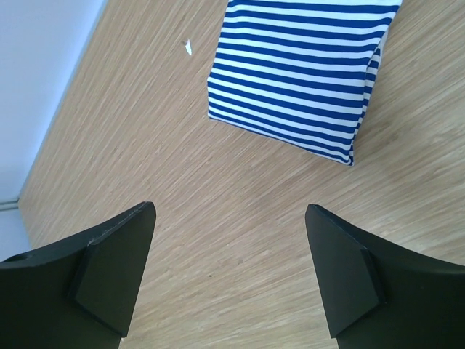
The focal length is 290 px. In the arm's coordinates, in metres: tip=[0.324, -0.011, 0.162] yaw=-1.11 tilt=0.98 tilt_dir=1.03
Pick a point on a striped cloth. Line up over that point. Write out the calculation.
Striped cloth: at (293, 75)
Where the gripper would land: (331, 182)
Offset right in the image ~ -0.017 m
Offset up in the image ~ 0.089 m
Image right, in the arm's axes = (cos(yaw), sin(yaw)) = (cos(-1.11), sin(-1.11)) = (0.445, -0.896)
Image up, in the arm's axes = (-sin(yaw), cos(yaw)) = (0.896, 0.445)
Move = offset right * image right + offset up * image up = -0.017 * (0.445, -0.896) + 0.089 * (0.896, 0.445) = (0.072, 0.055) m
Goal = tip + move = (0.324, -0.011) + (0.072, 0.055) = (0.396, 0.044) m
Distance to move = sqrt(0.072**2 + 0.055**2) = 0.091 m
Lined up before the move (within 0.02 m)? 0.091 >= 0.02, so no
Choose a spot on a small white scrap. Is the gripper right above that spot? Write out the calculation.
Small white scrap: at (187, 43)
Where the gripper would land: (331, 182)
Offset right in the image ~ -0.184 m
Offset up in the image ~ 0.162 m
Image right, in the arm's axes = (cos(yaw), sin(yaw)) = (cos(-1.11), sin(-1.11)) = (0.445, -0.896)
Image up, in the arm's axes = (-sin(yaw), cos(yaw)) = (0.896, 0.445)
Move = offset right * image right + offset up * image up = -0.184 * (0.445, -0.896) + 0.162 * (0.896, 0.445) = (0.063, 0.237) m
Goal = tip + move = (0.324, -0.011) + (0.063, 0.237) = (0.387, 0.226) m
Distance to move = sqrt(0.063**2 + 0.237**2) = 0.245 m
Lined up (within 0.02 m)? 0.245 >= 0.02, so no
